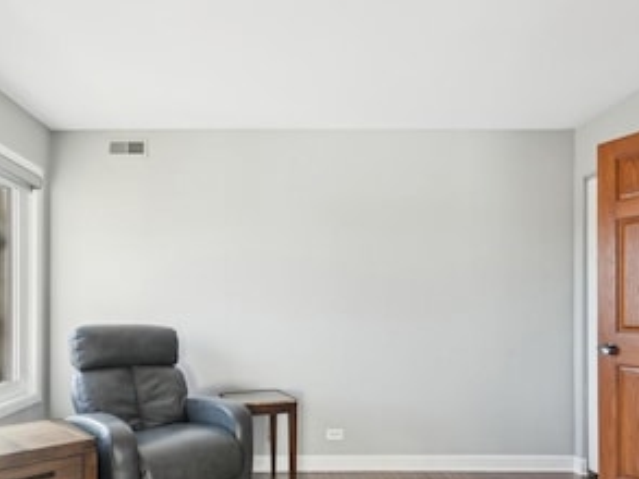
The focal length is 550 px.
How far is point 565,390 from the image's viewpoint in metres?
4.23

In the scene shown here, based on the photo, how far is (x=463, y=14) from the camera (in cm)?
264

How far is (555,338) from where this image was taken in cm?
426

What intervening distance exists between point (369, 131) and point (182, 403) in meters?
2.37

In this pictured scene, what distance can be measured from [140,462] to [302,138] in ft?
8.42

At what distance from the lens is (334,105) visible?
3703mm

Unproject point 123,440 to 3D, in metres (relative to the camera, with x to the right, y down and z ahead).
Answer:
(-0.95, 0.97, 2.48)

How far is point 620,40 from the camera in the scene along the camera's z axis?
303cm

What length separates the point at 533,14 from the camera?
2.69m

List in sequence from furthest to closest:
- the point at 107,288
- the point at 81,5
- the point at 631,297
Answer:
the point at 107,288 > the point at 631,297 > the point at 81,5

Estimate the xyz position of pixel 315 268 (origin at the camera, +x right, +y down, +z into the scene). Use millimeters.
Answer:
(-66, 235, 4086)

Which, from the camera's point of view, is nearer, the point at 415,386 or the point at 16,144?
the point at 16,144

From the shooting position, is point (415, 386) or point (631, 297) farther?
point (415, 386)

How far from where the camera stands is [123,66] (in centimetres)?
294

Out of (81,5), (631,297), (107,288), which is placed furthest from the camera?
(107,288)

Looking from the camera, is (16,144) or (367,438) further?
(367,438)

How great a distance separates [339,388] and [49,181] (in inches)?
103

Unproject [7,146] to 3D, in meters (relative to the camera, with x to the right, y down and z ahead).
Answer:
(-1.92, -0.56, 3.22)

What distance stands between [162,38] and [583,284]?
329cm

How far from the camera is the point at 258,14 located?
2503 millimetres

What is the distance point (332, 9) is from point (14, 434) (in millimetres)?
2401

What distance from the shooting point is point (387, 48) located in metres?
2.93

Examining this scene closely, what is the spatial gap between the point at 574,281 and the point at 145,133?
3303mm
